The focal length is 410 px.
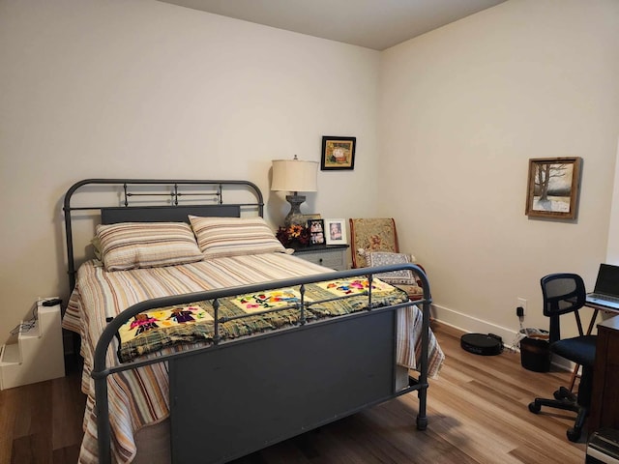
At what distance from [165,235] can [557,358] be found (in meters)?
2.95

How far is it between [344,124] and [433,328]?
217 cm

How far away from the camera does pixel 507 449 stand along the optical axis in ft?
6.65

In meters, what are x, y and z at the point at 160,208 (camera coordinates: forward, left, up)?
(3.19, 1.18, 0.19)

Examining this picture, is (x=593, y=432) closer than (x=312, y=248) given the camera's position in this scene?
Yes

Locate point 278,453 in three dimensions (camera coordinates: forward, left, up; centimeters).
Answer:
(198, 15, -109)

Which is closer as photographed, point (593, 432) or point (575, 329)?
point (593, 432)

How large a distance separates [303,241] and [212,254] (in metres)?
0.94

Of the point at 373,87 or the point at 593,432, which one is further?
the point at 373,87

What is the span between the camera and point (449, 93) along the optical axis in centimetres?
358

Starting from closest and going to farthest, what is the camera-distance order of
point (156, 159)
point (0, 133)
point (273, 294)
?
point (273, 294) < point (0, 133) < point (156, 159)

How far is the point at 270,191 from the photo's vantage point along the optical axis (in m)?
3.79

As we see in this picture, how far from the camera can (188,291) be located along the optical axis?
2.17 m

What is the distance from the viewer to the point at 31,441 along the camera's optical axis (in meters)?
2.08

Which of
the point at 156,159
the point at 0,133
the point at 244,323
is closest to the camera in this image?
the point at 244,323

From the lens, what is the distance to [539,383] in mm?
2688

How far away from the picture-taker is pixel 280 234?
3650 millimetres

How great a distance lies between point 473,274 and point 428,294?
5.27 feet

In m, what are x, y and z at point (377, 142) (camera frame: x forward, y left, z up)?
(4.40, -0.74, 0.97)

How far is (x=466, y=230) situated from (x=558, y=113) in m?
1.14

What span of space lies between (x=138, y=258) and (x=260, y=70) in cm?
198

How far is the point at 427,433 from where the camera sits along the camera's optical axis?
7.06 feet

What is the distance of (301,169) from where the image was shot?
11.4 feet
